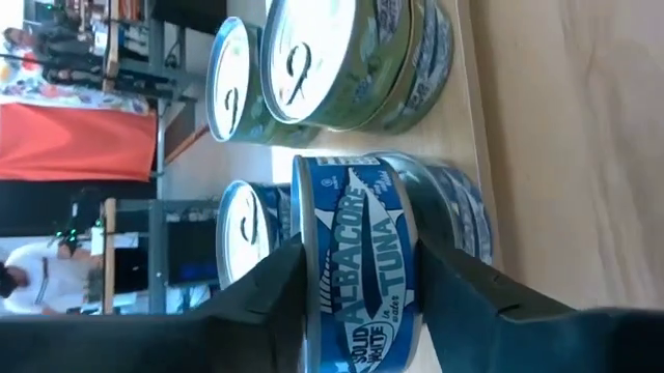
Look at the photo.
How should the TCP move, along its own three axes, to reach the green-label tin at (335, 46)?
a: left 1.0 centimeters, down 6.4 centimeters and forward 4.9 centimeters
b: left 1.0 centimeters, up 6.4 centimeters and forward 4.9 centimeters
b
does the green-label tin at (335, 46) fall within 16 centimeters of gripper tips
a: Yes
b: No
a
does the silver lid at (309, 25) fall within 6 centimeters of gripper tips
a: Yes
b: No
b
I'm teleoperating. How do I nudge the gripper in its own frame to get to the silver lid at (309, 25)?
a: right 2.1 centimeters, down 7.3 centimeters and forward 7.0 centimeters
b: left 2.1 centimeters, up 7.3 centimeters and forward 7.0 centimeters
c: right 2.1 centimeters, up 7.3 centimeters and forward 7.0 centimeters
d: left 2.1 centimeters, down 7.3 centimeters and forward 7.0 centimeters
b
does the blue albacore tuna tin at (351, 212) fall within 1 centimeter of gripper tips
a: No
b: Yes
a
